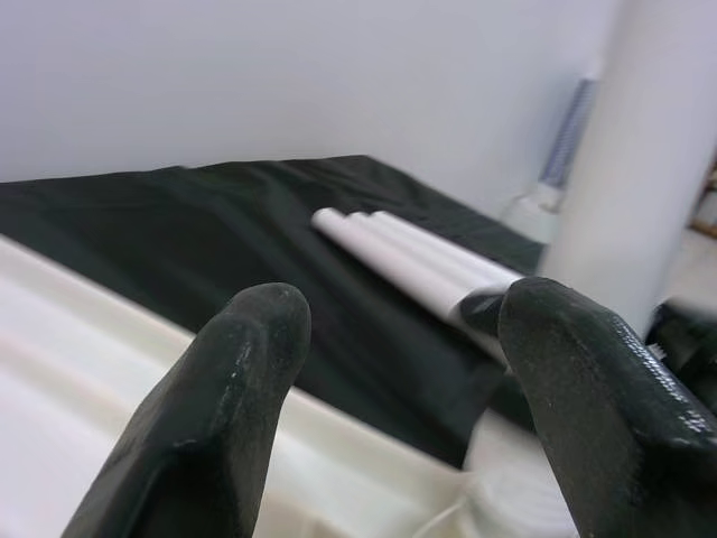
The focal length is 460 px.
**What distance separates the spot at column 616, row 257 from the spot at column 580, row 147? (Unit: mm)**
I'd say 43mm.

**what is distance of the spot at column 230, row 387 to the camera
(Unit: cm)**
The camera is 6.1cm from the spot at column 230, row 387.

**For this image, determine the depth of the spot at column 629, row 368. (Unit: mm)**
Depth: 64mm.

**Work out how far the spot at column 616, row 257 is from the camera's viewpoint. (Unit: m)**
Roughly 0.157m.

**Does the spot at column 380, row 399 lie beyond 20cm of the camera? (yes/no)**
Yes.

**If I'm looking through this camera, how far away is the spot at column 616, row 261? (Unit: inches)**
6.2in, roughly.

